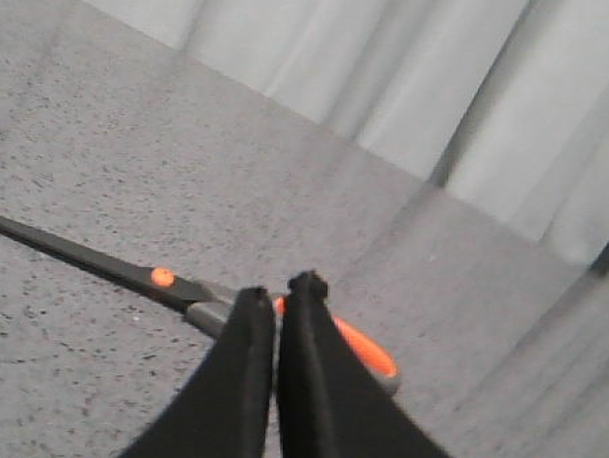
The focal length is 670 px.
(1) Side of the scissors seen at (x=206, y=302) with respect to the end effector: left or right?
Solution: left
(2) Would moving the gripper 9.3 centimeters in its pointing direction leave it still before the scissors seen at (x=206, y=302)? (Y/N)
Solution: Y
